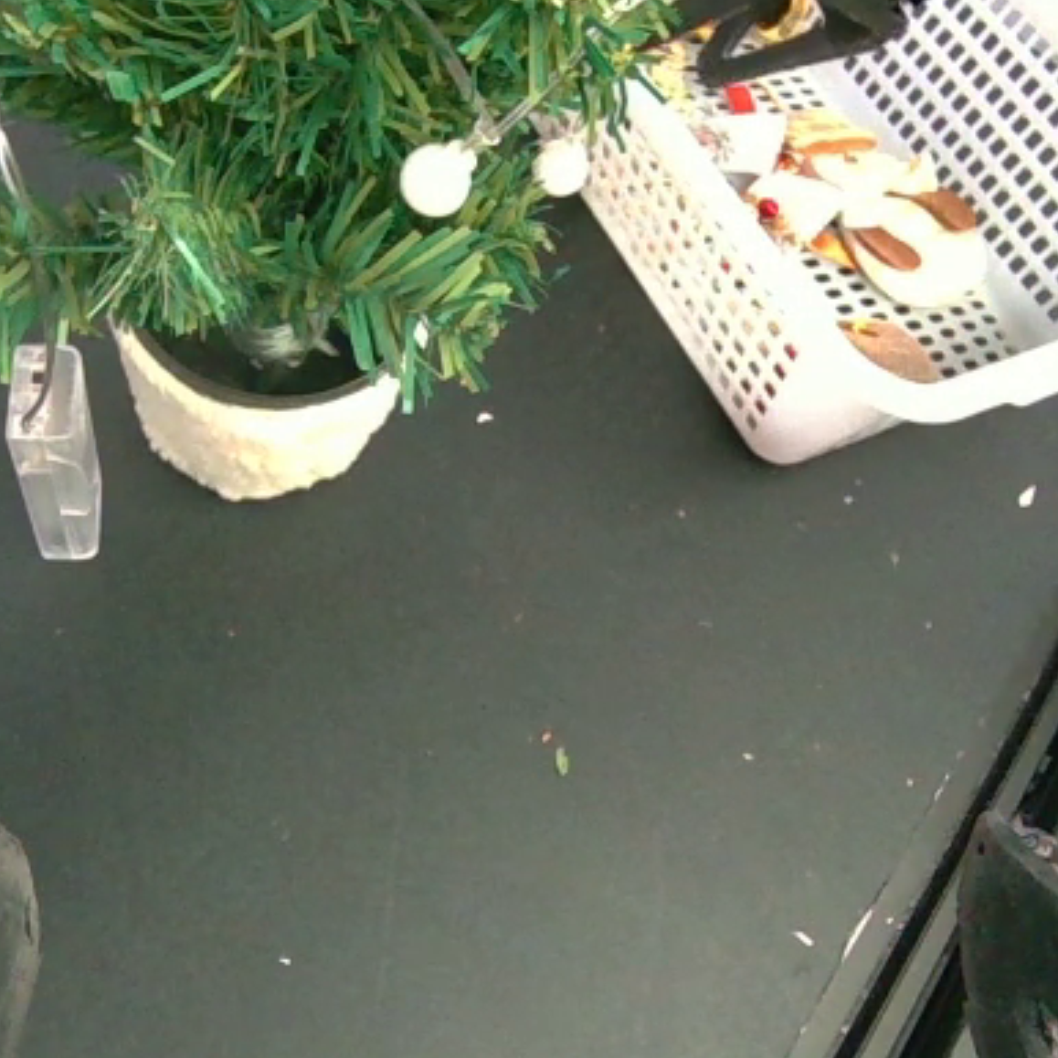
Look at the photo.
If the robot was trying to centre the tree, did its aim overshoot to the left?
no
If the white ball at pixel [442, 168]'s image x-coordinate (increasing rightward) were mistakenly reported using the tree's, would the value be too large or too small?
too small
If this picture were rotated 90 degrees counterclockwise, which of the tree or the white ball would be further left?
the tree
